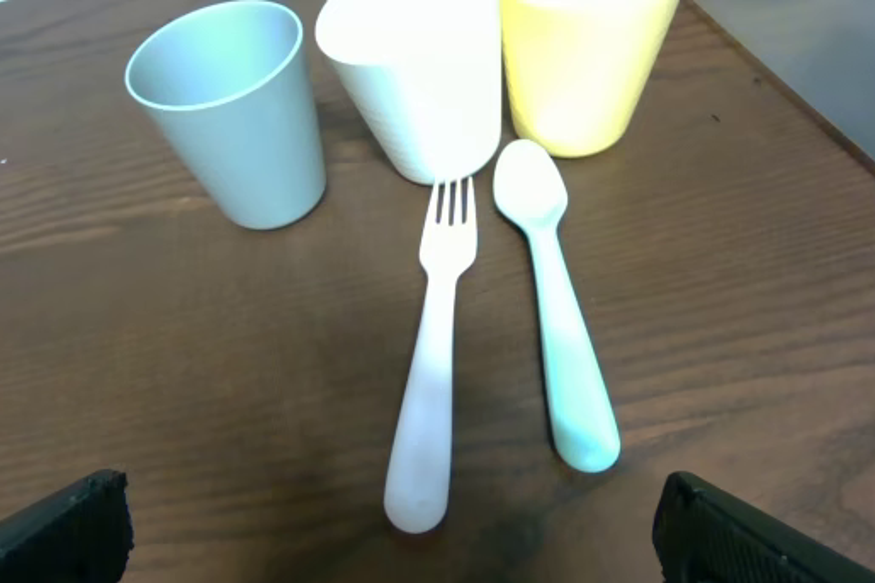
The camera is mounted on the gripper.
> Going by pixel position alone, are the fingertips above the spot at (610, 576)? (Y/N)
Y.
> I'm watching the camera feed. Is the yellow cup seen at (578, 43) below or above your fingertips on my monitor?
Above.
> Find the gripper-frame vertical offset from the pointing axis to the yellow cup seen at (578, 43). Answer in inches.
Up: 2.8 in.
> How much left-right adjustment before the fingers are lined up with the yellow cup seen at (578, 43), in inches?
Right: 3.0 in.
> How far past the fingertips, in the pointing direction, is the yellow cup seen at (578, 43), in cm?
17.0 cm.
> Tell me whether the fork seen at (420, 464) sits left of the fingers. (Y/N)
N.
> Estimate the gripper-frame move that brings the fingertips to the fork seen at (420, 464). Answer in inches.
Right: 0.5 in, down: 2.4 in, forward: 3.1 in.
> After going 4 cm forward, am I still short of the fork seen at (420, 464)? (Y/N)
Y.
